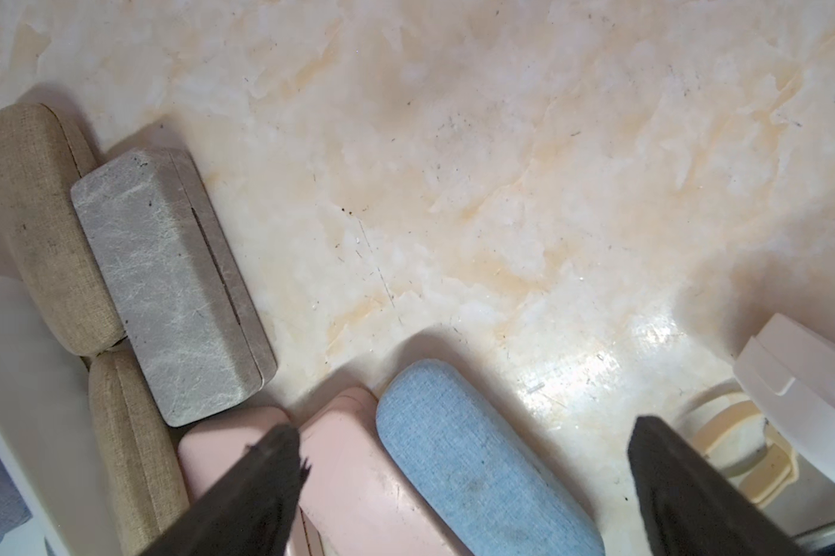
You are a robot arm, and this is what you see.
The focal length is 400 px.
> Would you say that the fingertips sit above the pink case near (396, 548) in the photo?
yes
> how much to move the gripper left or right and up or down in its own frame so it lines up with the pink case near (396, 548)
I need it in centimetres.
left by 4.2 / down by 19.0
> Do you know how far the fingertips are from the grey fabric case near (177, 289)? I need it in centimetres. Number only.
24.0
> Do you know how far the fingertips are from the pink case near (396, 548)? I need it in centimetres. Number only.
20.9
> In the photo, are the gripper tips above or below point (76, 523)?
above
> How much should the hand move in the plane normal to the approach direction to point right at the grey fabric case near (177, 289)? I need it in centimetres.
left by 18.1 / down by 5.7
